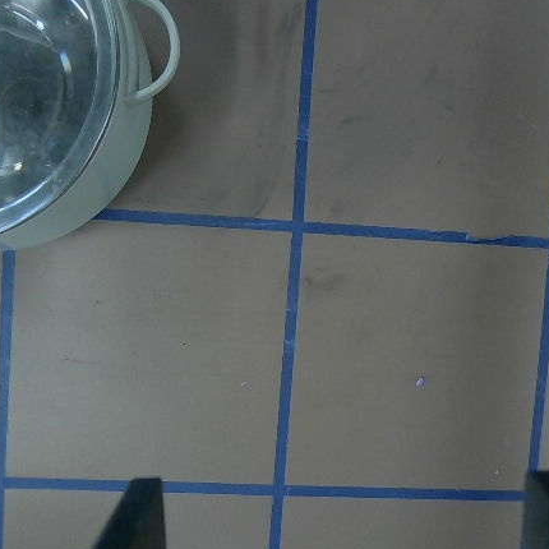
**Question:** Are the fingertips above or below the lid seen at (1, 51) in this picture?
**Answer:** Below

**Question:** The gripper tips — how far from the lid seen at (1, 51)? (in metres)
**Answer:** About 0.390 metres

